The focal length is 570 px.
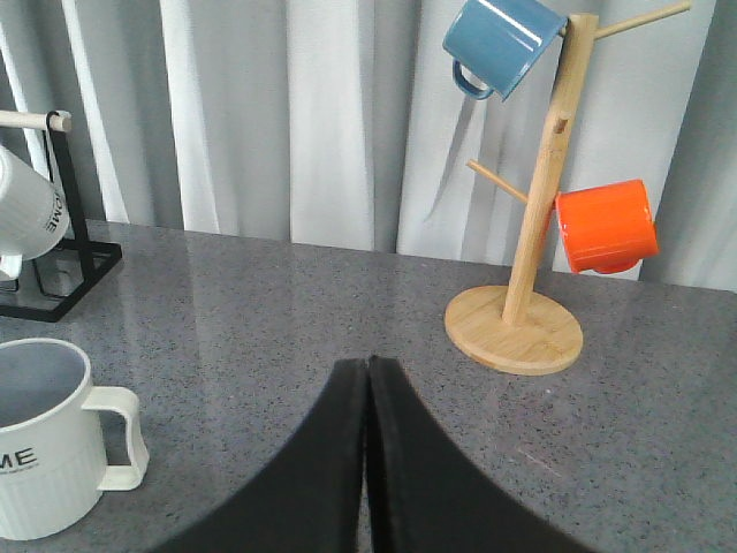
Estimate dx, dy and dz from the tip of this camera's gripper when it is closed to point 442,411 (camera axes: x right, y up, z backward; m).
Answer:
(0.061, -0.089, -0.346)

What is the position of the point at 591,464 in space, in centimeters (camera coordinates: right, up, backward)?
(16.9, -15.0, -42.6)

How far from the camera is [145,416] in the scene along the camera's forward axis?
44.3cm

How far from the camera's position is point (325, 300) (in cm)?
59.1

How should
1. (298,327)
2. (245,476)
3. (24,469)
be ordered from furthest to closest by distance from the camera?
1. (298,327)
2. (245,476)
3. (24,469)

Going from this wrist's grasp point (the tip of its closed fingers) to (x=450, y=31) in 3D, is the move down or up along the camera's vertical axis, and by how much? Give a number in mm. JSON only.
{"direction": "up", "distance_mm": 207}

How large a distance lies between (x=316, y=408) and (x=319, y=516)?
3.1 centimetres

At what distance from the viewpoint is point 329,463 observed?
0.256 ft

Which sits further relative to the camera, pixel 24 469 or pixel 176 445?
pixel 176 445

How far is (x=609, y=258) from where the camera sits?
1.541 ft

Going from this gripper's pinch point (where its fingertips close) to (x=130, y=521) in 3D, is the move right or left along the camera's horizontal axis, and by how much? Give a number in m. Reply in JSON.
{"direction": "left", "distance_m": 0.153}

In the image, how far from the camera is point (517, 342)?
528 mm

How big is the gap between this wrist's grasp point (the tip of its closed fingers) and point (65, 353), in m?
0.315

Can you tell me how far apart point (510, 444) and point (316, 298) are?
0.247 m

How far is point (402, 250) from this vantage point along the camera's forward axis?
69.2cm

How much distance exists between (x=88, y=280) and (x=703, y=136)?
2.115 feet

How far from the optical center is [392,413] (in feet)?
0.302

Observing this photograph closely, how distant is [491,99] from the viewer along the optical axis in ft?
1.895

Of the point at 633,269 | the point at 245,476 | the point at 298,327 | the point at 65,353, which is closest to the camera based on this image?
the point at 65,353

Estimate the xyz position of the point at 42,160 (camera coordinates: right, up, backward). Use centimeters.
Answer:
(-36.8, 11.7, -65.2)

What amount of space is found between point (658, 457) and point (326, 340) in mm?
288

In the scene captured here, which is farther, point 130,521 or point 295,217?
point 295,217

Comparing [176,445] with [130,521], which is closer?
[130,521]

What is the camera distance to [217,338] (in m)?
0.529

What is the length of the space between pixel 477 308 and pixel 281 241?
0.855 ft

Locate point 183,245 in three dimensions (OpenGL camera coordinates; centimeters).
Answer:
(-21.5, 2.1, -67.6)
